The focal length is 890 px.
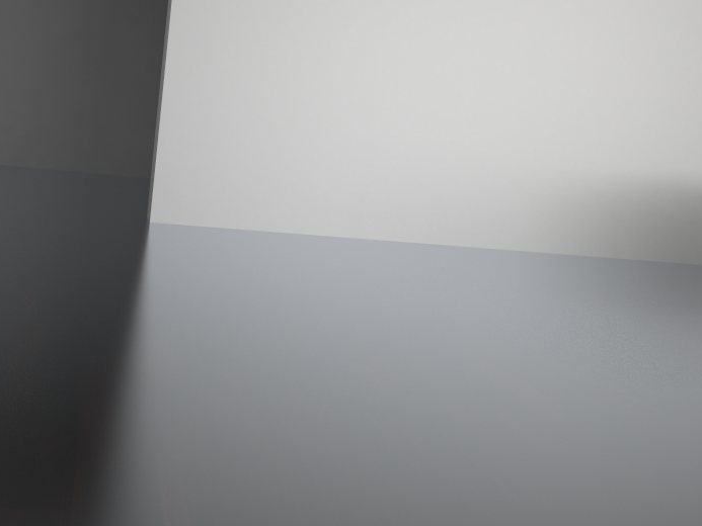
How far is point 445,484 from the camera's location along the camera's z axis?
154 cm

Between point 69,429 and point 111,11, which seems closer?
point 69,429

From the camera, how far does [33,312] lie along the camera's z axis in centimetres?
248

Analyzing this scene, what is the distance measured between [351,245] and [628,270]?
1.62 meters

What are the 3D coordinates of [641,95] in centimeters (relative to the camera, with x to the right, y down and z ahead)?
(188, -108, 566)

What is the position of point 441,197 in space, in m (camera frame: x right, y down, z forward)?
(0.55, -0.40, 5.40)

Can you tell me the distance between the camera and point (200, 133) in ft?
16.3

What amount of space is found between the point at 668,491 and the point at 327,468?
23.9 inches

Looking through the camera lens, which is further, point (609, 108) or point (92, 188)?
point (92, 188)

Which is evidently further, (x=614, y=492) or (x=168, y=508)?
(x=614, y=492)

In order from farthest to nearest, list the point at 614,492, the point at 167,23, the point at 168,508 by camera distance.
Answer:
1. the point at 167,23
2. the point at 614,492
3. the point at 168,508

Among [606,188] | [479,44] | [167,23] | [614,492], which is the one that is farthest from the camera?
[606,188]

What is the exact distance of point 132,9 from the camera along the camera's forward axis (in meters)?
8.52

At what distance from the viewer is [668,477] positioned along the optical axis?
1.68 m

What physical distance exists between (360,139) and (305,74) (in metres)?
0.50

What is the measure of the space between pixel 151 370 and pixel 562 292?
2.37 meters

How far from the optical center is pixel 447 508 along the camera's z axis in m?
1.44

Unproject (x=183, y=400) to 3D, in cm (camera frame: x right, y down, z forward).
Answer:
(-34, 28, 184)

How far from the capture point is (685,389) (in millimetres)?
2385

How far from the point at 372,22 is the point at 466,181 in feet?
3.68

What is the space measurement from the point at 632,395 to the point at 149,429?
124cm

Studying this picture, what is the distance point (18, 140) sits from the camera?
8442 millimetres

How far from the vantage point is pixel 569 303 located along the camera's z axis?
365 cm
